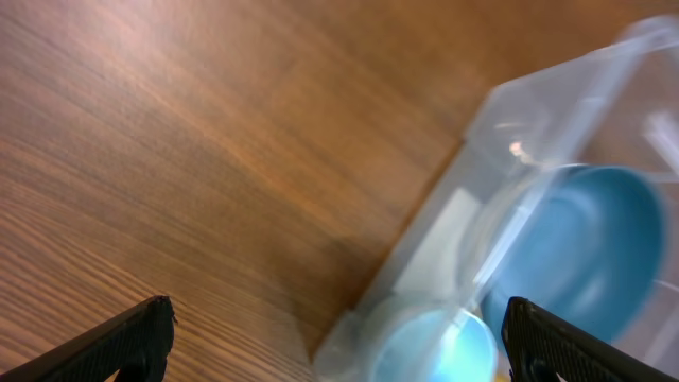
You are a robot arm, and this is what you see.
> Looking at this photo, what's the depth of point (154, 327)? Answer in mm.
86 millimetres.
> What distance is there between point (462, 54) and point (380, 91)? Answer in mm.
90 millimetres.
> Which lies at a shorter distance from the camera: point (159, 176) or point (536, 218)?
Point (159, 176).
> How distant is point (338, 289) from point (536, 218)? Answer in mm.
206 millimetres.
